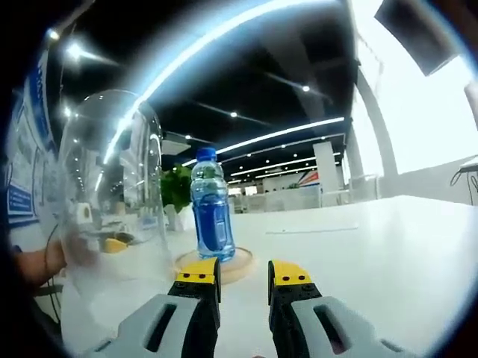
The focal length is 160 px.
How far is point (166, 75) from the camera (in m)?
1.66
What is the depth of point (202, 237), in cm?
25.6
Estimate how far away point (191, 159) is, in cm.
490.3
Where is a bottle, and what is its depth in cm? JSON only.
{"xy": [208, 183], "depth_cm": 25.8}
